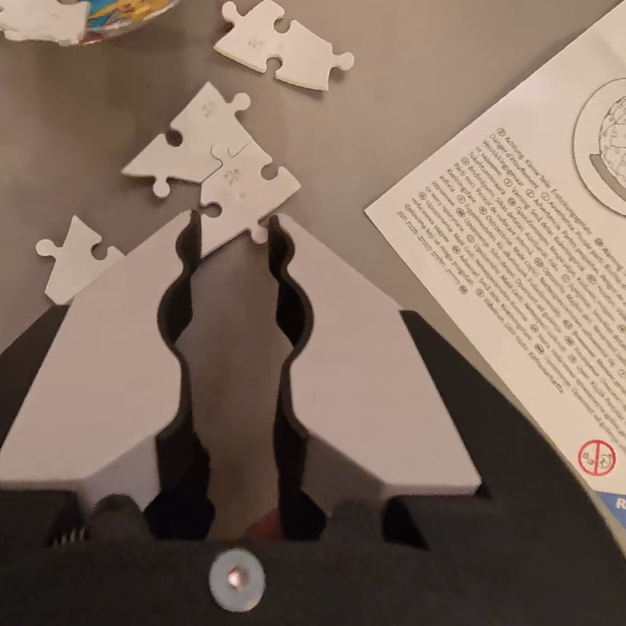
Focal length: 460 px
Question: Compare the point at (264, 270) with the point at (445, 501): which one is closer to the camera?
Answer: the point at (445, 501)

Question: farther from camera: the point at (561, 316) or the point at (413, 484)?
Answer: the point at (561, 316)

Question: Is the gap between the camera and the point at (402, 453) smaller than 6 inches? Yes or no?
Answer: yes

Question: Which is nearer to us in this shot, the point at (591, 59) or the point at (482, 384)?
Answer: the point at (482, 384)

